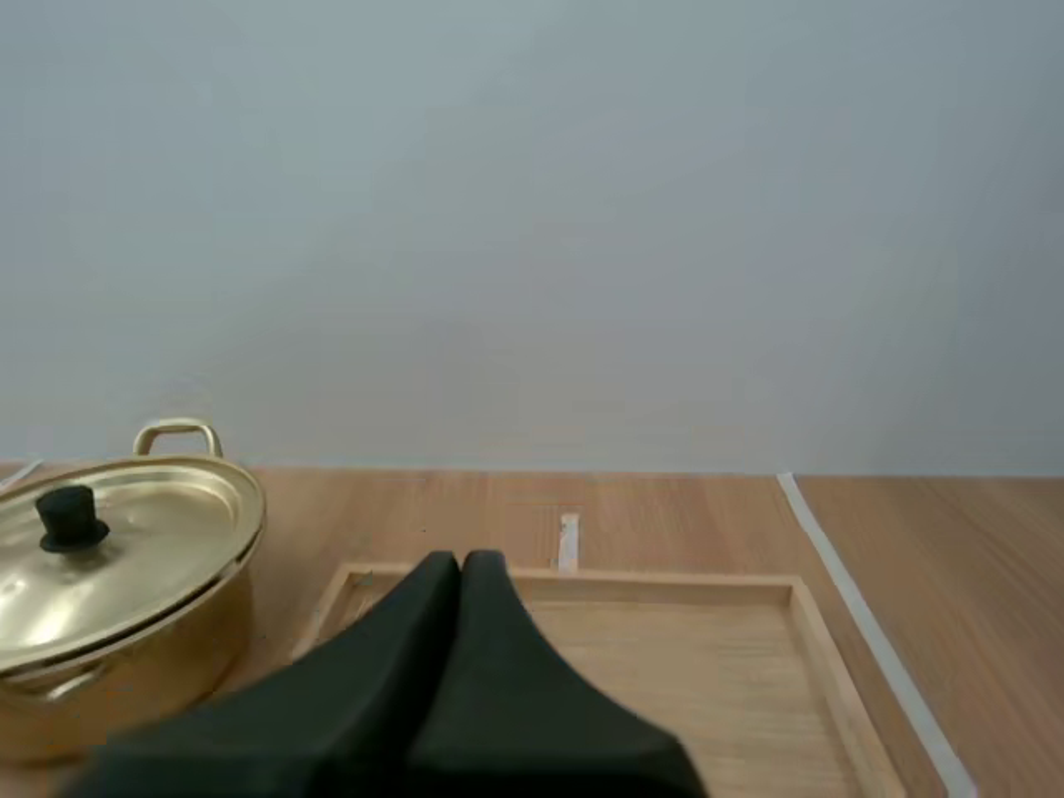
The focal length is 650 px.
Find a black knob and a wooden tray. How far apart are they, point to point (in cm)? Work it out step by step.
Black knob: at (64, 507), depth: about 29.5 cm
Wooden tray: at (729, 660), depth: about 31.8 cm
Gap in the image plane: about 32.4 cm
Depth gap = 31.8 - 29.5 = 2.3 cm
Total distance = sqrt(gap in the image plane^2 + depth gap^2) = sqrt(32.4^2 + 2.3^2) = 32.5 cm
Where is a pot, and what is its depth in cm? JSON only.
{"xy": [127, 552], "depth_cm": 30.1}
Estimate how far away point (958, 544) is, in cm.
41.2
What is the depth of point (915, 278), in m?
0.429
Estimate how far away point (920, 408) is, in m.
0.467
